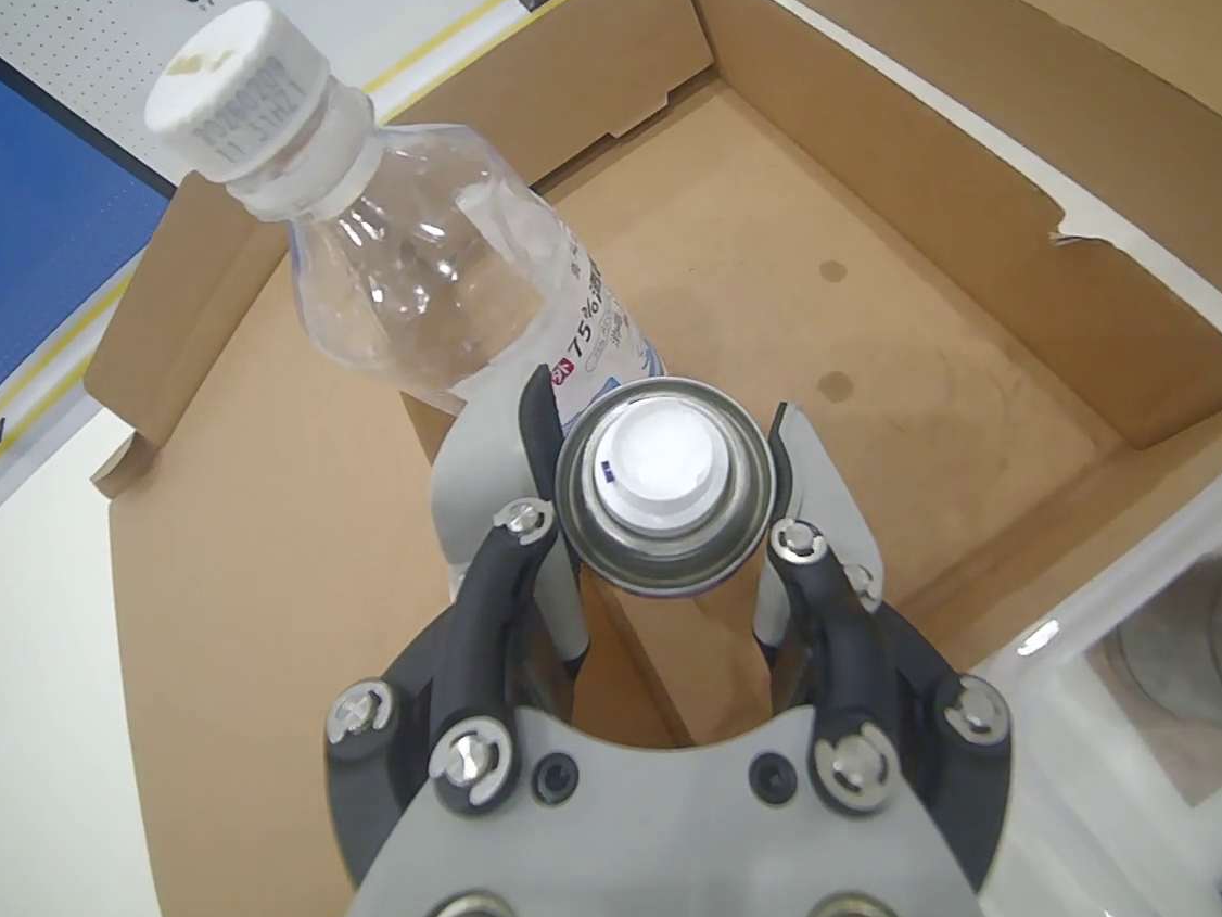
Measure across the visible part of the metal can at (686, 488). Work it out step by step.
True size ≈ 4.6 cm
Edges: (555, 477), (773, 496)
Apparent size = √((773 - 555)² + (496 - 477)²) = 219 px
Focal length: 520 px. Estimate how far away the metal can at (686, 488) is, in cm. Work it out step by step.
Depth = focal length × true size / apparent size = 520 × 4.6 / 219 = 10.9 cm
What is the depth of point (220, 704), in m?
0.229
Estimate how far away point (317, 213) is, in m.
0.097
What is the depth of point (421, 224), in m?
0.106
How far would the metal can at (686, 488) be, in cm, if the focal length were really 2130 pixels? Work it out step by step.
Depth = focal length × true size / apparent size = 2130 × 4.6 / 219 = 44.7 cm
